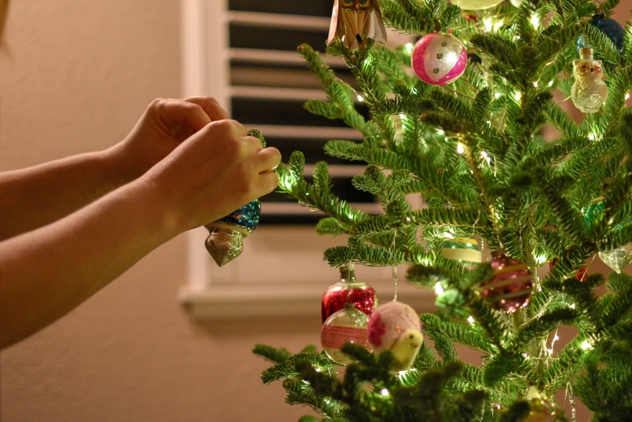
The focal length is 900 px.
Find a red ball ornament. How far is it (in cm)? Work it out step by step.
Location: (508, 283)
Edge pixels: (504, 251), (510, 312)
Span in pixels = sqrt((510 - 504)**2 + (312 - 251)**2) = 61 px
Physical span ~ 5.3 cm
Depth = focal length * physical span / span in pixels = 900 * 5.3 / 61 = 78.2 cm
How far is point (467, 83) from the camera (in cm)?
102.7
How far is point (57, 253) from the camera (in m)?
0.73
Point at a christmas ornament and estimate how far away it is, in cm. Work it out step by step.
Location: (395, 333)
Edge pixels: (385, 303), (408, 368)
Span in pixels = sqrt((408 - 385)**2 + (368 - 303)**2) = 69 px
Physical span ~ 5.8 cm
Depth = focal length * physical span / span in pixels = 900 * 5.8 / 69 = 75.7 cm
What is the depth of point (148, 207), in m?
0.77
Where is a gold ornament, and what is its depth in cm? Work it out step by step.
Location: (588, 82)
Edge pixels: (586, 48), (590, 112)
Span in pixels = sqrt((590 - 586)**2 + (112 - 48)**2) = 64 px
Physical span ~ 6.2 cm
Depth = focal length * physical span / span in pixels = 900 * 6.2 / 64 = 87.2 cm
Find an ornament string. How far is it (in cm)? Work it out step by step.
Location: (394, 264)
Edge pixels: (395, 228), (395, 300)
Span in pixels = 300 - 228 = 72 px
Physical span ~ 6.8 cm
Depth = focal length * physical span / span in pixels = 900 * 6.8 / 72 = 85.0 cm
